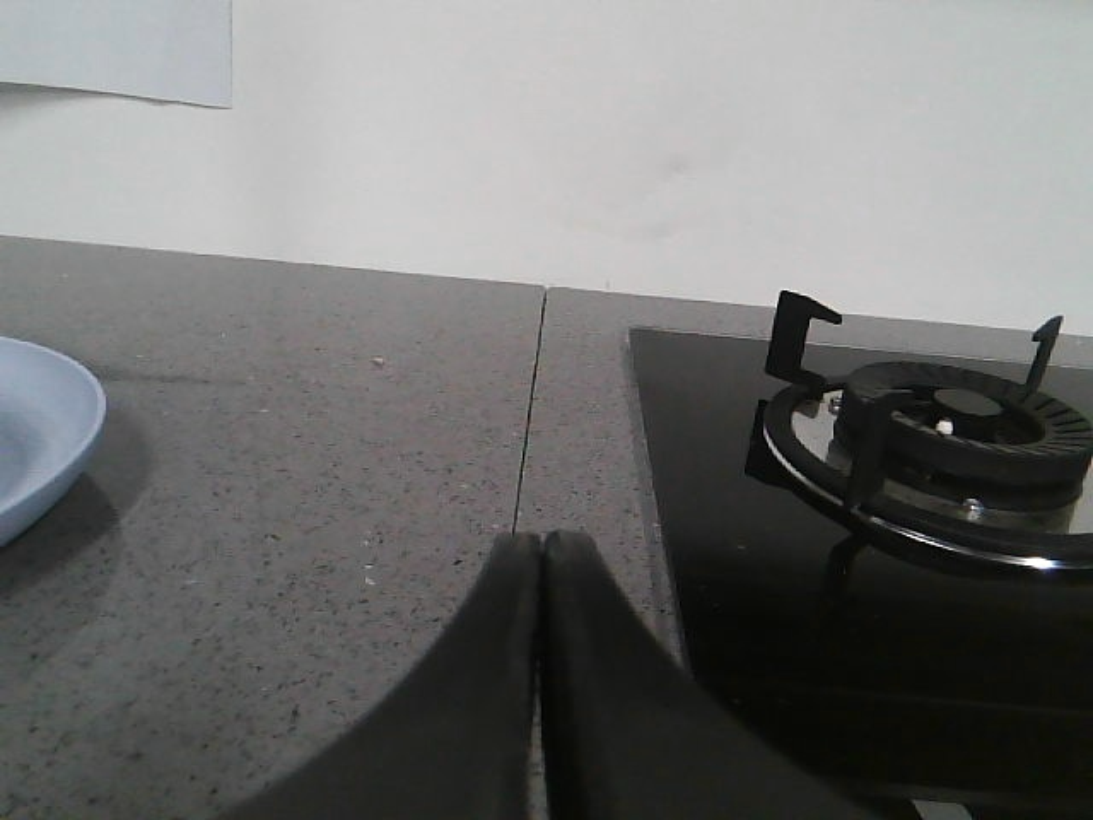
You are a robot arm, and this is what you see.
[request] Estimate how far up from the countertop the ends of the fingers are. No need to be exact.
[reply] 0.10 metres
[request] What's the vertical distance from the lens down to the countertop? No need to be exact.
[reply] 0.17 metres
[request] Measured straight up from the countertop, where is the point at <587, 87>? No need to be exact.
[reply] 0.14 metres
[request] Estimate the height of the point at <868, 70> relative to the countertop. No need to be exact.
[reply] 0.17 metres
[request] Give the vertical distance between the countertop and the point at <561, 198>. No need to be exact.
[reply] 0.06 metres
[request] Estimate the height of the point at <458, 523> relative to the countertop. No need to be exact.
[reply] 0.00 metres
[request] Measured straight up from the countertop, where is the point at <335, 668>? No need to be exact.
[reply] 0.00 metres
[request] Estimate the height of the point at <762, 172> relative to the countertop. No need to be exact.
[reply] 0.09 metres
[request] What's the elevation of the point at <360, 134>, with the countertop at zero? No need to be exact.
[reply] 0.10 metres
